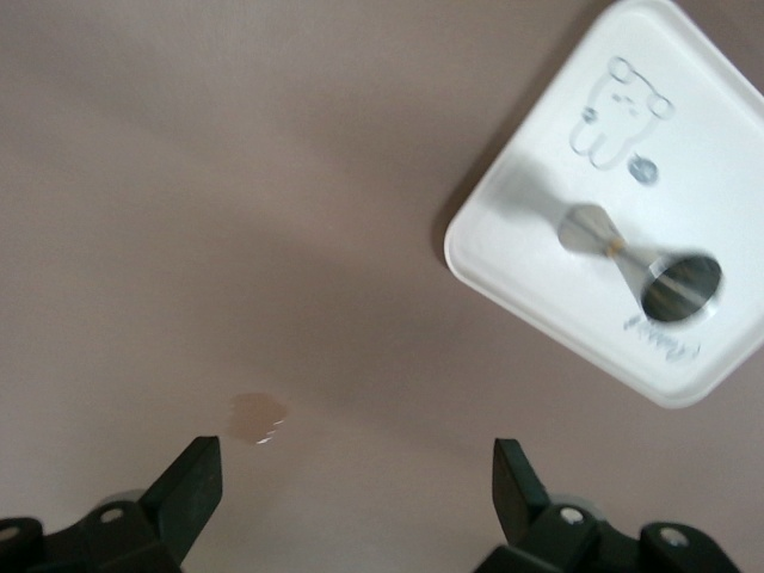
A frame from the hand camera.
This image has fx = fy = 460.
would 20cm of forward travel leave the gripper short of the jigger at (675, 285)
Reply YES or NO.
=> NO
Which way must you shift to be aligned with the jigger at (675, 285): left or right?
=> right
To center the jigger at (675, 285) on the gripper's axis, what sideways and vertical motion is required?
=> right: 17.1cm, up: 5.7cm
